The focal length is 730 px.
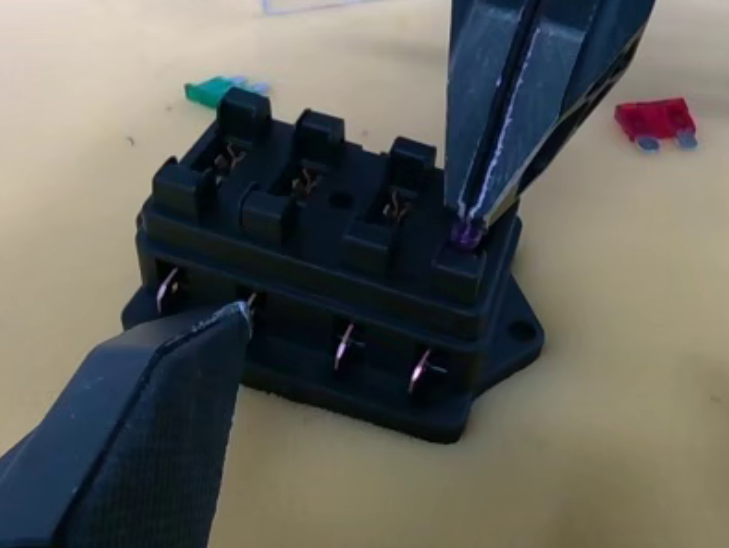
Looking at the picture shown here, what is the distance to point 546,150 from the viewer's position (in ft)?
0.357

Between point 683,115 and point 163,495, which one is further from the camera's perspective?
point 683,115

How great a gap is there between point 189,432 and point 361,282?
0.159ft

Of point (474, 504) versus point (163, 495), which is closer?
point (163, 495)

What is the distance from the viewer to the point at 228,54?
24.9 cm

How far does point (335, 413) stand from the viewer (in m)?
0.136

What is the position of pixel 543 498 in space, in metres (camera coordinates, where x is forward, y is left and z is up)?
(0.119, -0.030, -0.038)

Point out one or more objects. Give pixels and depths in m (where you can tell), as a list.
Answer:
- fuse box (333, 260): 0.127 m
- red fuse (657, 119): 0.196 m
- greyish-purple fuse (470, 224): 0.116 m
- green fuse (221, 93)

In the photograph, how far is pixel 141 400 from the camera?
0.071m

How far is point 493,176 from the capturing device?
0.107 metres

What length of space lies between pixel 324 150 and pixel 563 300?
0.059 meters

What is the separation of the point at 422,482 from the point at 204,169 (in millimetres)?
71

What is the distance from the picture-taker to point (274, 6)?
0.888 feet

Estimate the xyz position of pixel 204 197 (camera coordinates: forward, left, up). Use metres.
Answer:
(0.133, 0.029, 0.014)

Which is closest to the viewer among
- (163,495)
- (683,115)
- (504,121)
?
(163,495)

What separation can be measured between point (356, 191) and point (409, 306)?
29 millimetres

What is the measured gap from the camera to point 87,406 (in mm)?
69

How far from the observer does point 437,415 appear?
12.6cm
